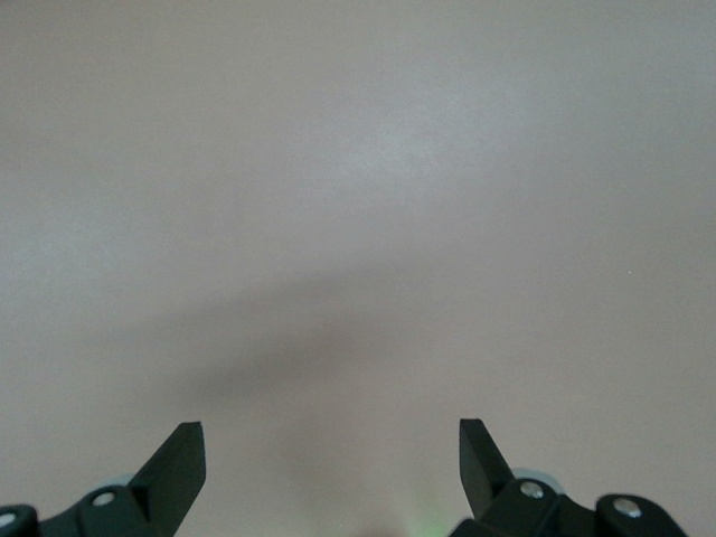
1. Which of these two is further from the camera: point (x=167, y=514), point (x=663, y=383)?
Point (x=663, y=383).
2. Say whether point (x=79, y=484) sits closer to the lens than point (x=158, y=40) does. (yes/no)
No.
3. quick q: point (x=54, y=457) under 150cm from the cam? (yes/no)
Yes.
